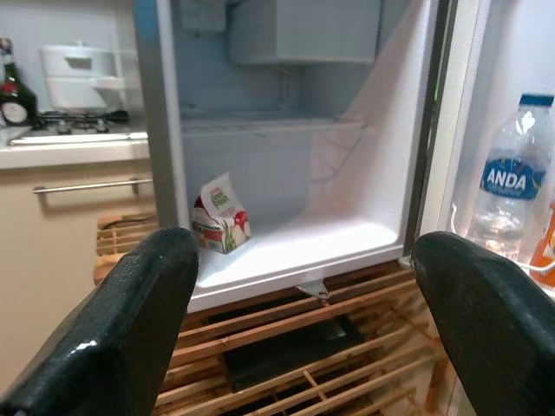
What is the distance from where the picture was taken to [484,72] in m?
0.440

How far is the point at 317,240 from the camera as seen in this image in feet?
1.995

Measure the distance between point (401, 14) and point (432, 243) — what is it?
0.550m

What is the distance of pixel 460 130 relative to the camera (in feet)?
1.498

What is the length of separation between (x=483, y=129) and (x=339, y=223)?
0.985ft

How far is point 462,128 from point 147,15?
393mm

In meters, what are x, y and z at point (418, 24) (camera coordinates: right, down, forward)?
(0.201, -0.271, 0.509)

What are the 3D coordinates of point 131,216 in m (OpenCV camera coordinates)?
(-0.344, 0.015, 0.809)

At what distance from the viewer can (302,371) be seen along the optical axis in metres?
0.604

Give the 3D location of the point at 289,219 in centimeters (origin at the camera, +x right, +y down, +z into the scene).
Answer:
(1.6, 1.9, 68.0)

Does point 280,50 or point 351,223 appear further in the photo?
point 351,223

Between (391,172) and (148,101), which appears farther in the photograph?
(391,172)

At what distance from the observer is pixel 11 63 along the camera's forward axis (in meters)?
1.010

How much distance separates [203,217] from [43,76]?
35.06 inches

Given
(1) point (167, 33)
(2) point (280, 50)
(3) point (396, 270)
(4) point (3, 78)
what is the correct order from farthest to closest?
(4) point (3, 78), (3) point (396, 270), (2) point (280, 50), (1) point (167, 33)

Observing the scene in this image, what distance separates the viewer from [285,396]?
1.997ft

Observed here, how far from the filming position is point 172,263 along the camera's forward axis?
0.259 ft

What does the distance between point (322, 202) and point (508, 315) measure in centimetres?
68.4

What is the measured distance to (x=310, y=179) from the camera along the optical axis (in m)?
0.733

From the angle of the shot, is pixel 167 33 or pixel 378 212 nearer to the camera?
pixel 167 33

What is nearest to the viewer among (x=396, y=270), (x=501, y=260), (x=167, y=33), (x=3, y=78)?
(x=501, y=260)

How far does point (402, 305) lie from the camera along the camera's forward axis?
0.710 meters

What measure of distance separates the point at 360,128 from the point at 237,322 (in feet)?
1.330
